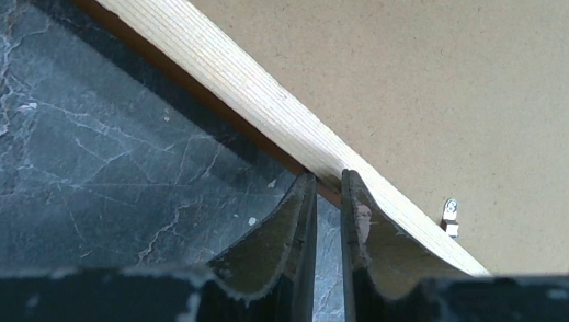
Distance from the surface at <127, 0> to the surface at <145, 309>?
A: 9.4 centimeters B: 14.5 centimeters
A: 9.4 centimeters
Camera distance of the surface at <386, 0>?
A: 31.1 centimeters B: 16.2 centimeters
B: 16.2 centimeters
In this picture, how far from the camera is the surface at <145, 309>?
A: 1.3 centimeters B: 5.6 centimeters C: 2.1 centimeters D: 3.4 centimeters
D: 3.4 centimeters
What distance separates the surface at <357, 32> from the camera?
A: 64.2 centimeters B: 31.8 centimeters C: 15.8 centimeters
C: 15.8 centimeters
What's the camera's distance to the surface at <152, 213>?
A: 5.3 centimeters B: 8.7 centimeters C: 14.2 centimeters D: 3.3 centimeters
C: 14.2 centimeters
